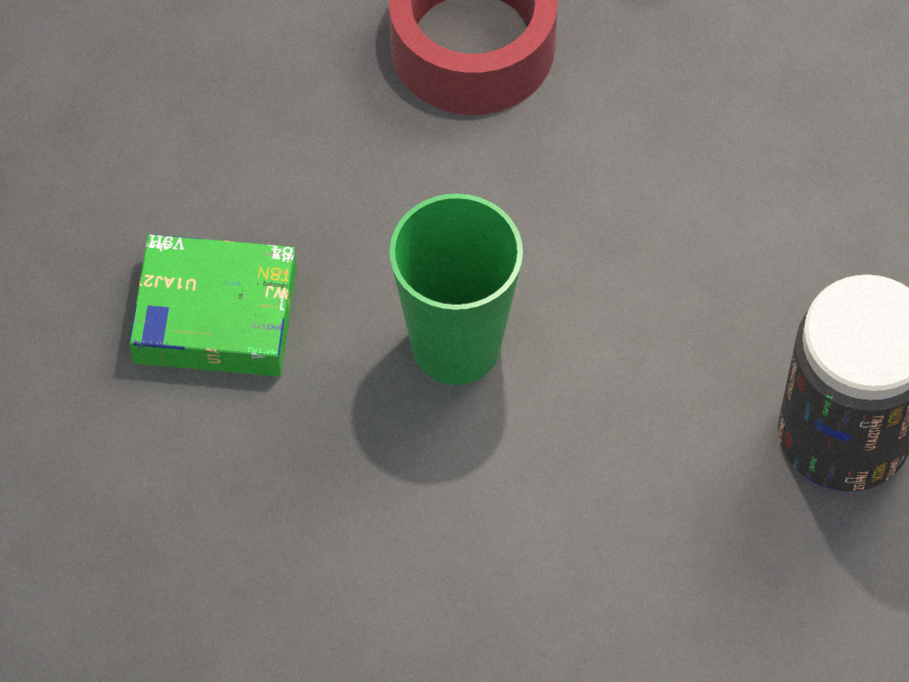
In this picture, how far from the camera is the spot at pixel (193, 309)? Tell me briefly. Its depth is about 1.76 m.
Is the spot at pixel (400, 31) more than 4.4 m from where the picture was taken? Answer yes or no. No.
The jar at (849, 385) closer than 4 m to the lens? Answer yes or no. Yes.
